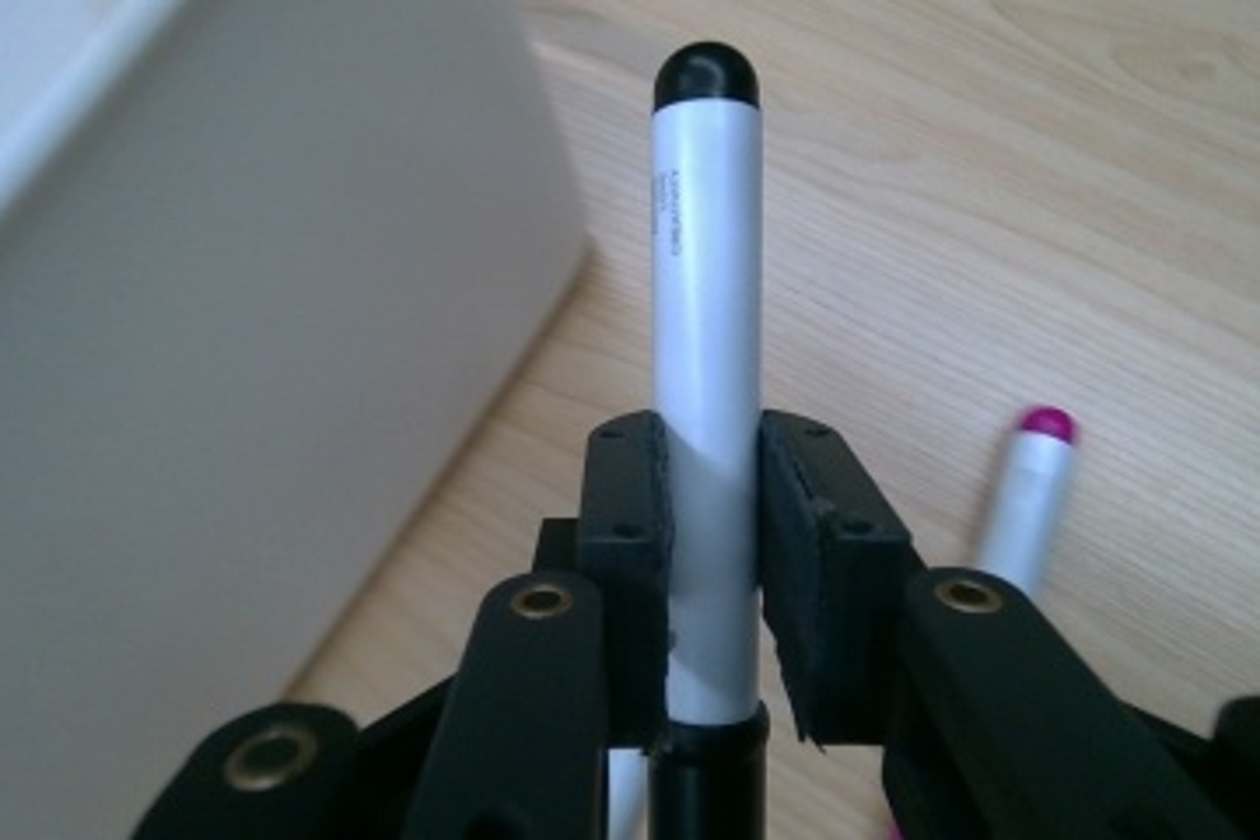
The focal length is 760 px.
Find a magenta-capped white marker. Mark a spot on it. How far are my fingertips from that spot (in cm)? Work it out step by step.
Where the fingertips would meet: pixel (702, 464), depth ≈ 11.2 cm
Magenta-capped white marker: pixel (1044, 442), depth ≈ 19.6 cm
Ahead = object depth - fingertip depth = 19.6 - 11.2 = 8.4 cm
Right of the fingertips ≈ 9.5 cm
Down from the fingertips ≈ -0.1 cm
Straight-line distance = √(ahead² + right² + down²) = √(8.4² + 9.5² + (-0.1)²) = 12.7 cm
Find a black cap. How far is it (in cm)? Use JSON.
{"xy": [708, 71], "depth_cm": 9.1}
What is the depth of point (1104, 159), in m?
0.219
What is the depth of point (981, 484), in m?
0.199
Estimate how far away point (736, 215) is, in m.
0.090
